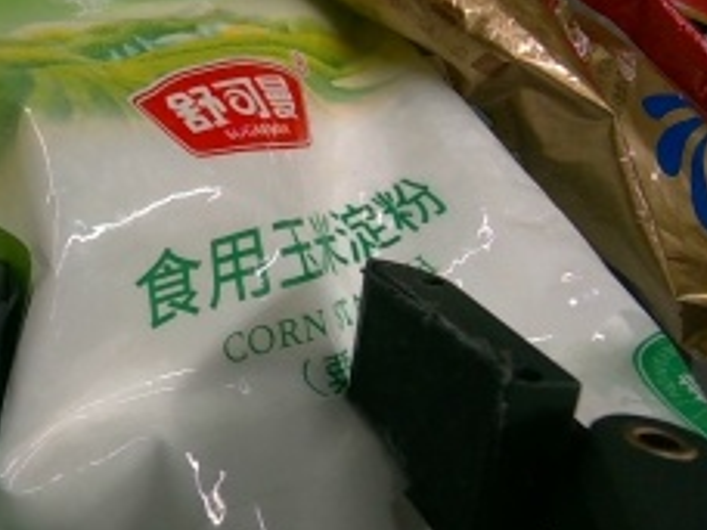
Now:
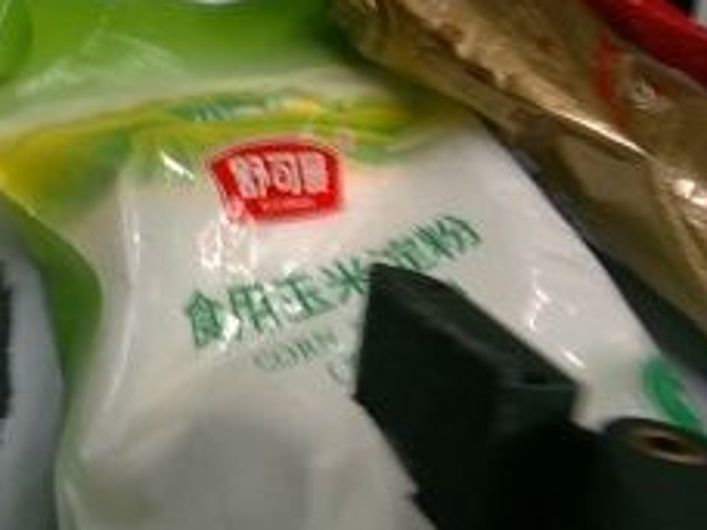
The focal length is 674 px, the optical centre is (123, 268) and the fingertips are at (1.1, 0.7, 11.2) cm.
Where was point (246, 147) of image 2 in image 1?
[185, 76]
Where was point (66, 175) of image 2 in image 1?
out of view
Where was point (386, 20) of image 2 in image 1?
out of view
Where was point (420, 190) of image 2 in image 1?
[372, 142]
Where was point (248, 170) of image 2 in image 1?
[191, 103]
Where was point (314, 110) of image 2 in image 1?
[256, 32]
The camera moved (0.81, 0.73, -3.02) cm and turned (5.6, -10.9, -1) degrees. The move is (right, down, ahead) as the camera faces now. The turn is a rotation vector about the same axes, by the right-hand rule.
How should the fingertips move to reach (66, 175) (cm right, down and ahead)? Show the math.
Same point in image 1: out of view, so can't triangulate
Depth ≈ 13.2 cm
Right of the camera = (x − centre x) × depth ÷ focal length = (66 − 123) × 13.2 ÷ 674 = -1.1 cm
Down from the camera = (y − centre y) × depth ÷ focal length = (175 − 268) × 13.2 ÷ 674 = -1.8 cm
From the fingertips = (right, down, depth) − fingertips = (-1.1, -1.8, 13.2) − (1.1, 0.7, 11.2) = (-2.2, -2.5, 2.0) cm
Between the fingers? no
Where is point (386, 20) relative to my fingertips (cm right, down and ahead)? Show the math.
Same point in image 1: out of view, so can't triangulate
Depth ≈ 16.6 cm
Right of the camera = (x − centre x) × depth ÷ focal length = (386 − 123) × 16.6 ÷ 674 = 6.5 cm
Down from the camera = (y − centre y) × depth ÷ focal length = (20 − 268) × 16.6 ÷ 674 = -6.1 cm
From the fingertips = (right, down, depth) − fingertips = (6.5, -6.1, 16.6) − (1.1, 0.7, 11.2) = (5.4, -6.8, 5.4) cm
Between the fingers? no
